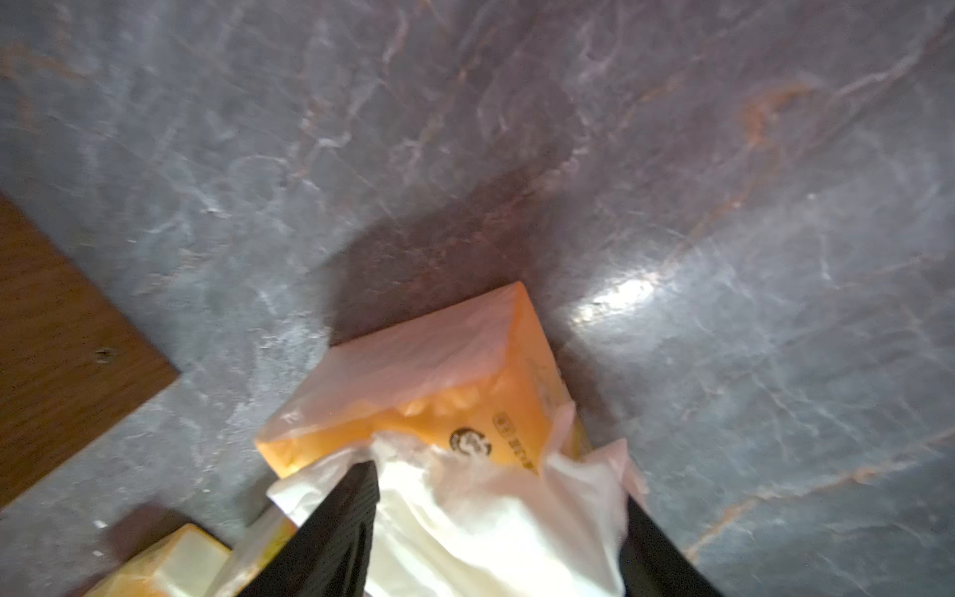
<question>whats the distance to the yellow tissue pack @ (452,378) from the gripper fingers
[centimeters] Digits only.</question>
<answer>2.9</answer>
